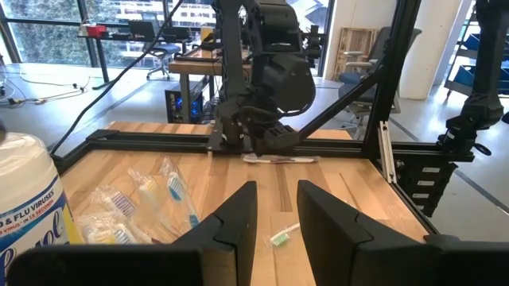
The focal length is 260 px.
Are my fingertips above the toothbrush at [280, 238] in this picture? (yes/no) Yes.
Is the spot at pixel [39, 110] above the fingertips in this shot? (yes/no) Yes.
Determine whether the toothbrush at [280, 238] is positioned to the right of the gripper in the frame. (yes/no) Yes
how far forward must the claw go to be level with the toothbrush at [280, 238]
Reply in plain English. The forward distance from the fingertips along the gripper's axis to the toothbrush at [280, 238] is 24.7 cm.
